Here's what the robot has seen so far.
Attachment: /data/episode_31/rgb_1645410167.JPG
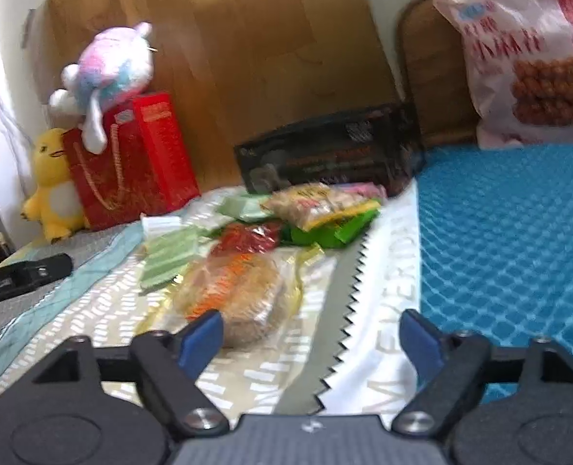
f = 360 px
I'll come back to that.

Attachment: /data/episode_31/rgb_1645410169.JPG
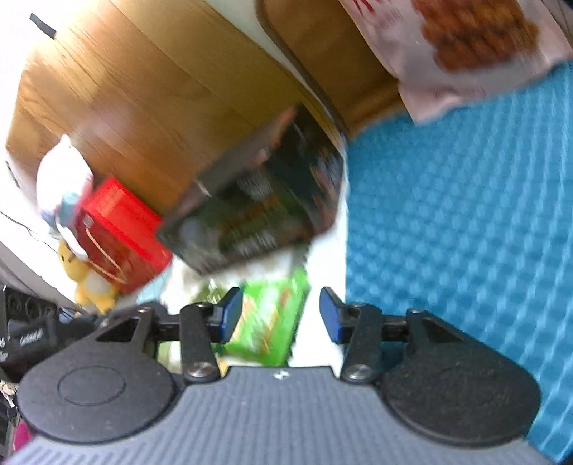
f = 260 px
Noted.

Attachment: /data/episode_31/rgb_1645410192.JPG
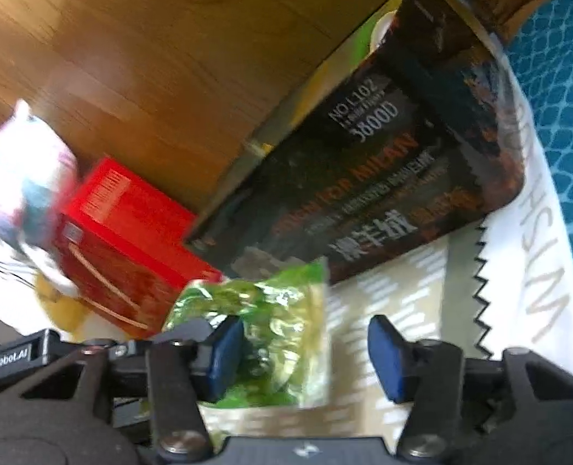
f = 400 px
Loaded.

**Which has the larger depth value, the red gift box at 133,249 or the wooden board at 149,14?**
red gift box

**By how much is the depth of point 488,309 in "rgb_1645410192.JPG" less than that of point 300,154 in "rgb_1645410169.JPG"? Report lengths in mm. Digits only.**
95

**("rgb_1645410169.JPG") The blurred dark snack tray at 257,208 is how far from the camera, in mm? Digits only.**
214

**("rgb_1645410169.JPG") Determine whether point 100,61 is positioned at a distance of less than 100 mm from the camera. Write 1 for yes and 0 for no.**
0

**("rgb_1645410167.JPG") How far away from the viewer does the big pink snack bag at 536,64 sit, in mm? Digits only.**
284

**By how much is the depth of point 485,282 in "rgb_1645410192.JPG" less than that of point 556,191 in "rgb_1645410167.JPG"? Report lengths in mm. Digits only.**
81

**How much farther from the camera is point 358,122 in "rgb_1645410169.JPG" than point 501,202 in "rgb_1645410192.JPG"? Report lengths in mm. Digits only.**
134

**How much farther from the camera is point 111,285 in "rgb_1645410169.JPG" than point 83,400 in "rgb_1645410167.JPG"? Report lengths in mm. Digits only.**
470

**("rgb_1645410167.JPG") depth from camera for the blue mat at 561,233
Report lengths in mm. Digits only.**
177

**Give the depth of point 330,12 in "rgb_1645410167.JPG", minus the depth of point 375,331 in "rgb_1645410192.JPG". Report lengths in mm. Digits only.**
293

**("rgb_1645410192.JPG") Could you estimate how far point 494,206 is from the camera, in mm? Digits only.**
154

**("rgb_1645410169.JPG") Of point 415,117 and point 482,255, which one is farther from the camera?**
point 415,117

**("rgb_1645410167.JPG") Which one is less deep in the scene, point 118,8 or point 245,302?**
point 245,302

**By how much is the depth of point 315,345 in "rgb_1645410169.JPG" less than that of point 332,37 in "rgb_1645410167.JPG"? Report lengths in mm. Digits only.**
268

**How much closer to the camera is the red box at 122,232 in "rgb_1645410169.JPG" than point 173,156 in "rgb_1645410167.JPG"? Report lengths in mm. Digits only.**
126

